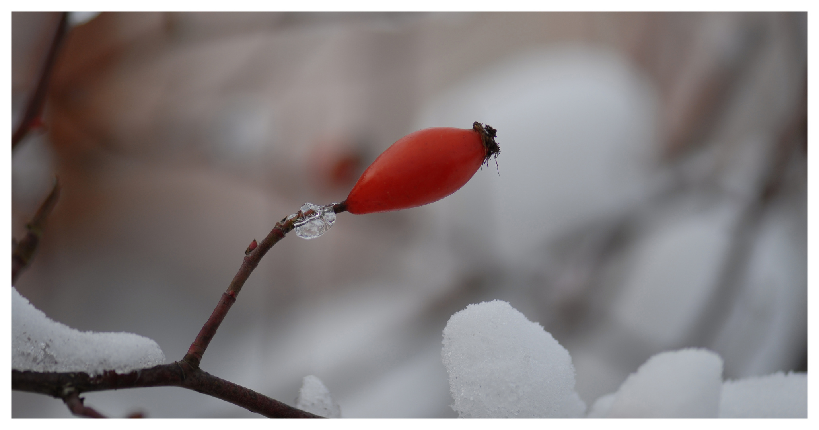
- How wide is the red rose hip, so I know how far to open the claw? Roughly is fine.
- 0.01 m.
- The red rose hip: how long?
a: 0.02 m
b: 0.01 m
- a
- For this image, determine the depth of the snow-covered twig at [181, 367].
a: 0.04 m
b: 0.07 m
- b
